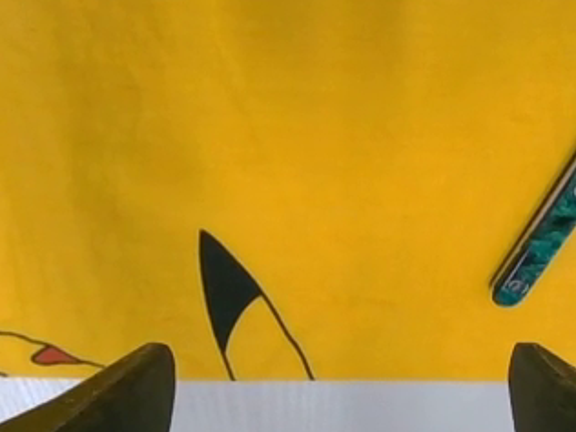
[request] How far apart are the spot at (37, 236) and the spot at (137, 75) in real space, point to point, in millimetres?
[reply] approx. 75 mm
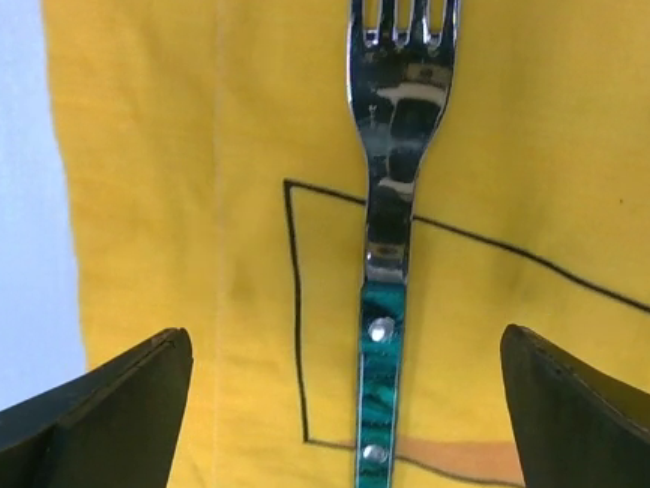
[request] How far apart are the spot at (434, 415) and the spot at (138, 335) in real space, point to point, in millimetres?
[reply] approx. 94 mm
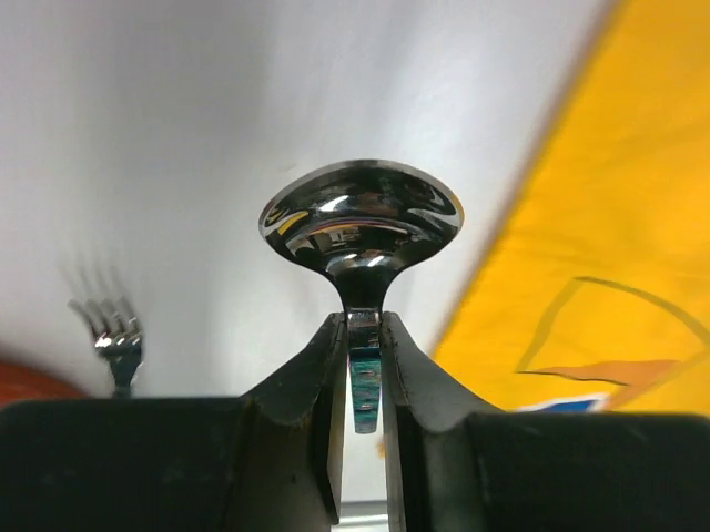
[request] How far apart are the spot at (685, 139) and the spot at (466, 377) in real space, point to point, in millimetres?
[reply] approx. 182 mm
